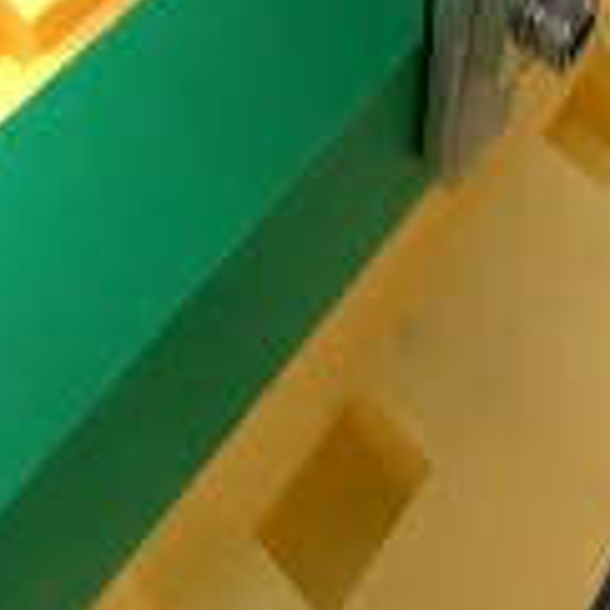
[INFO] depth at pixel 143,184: 10.9cm.
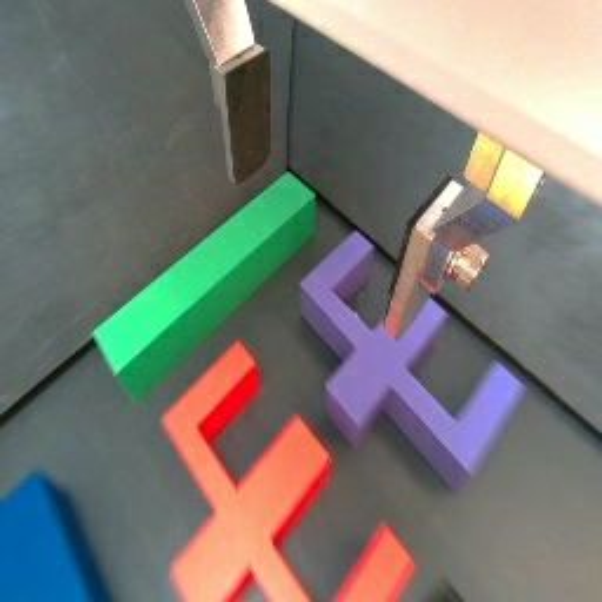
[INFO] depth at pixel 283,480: 22.3cm.
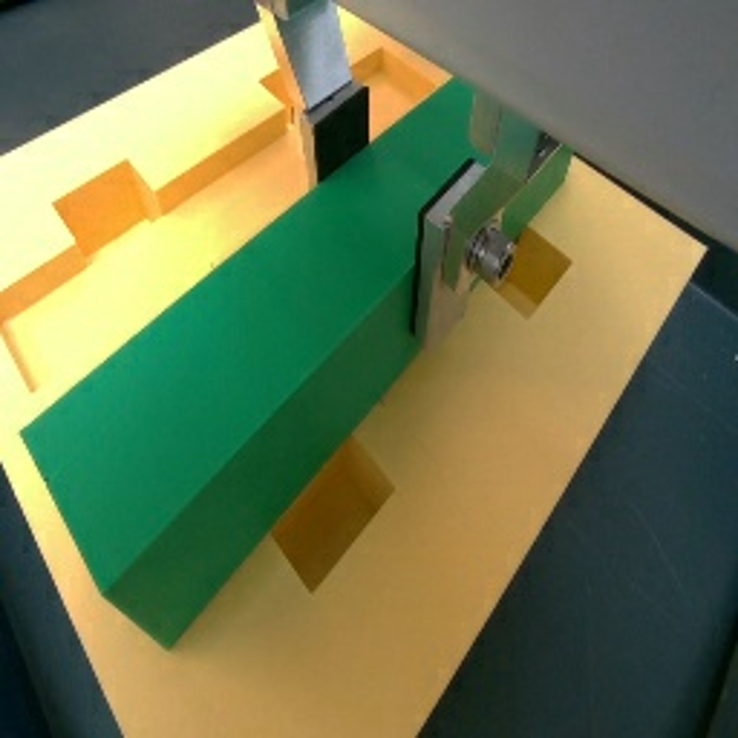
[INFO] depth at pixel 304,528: 15.3cm.
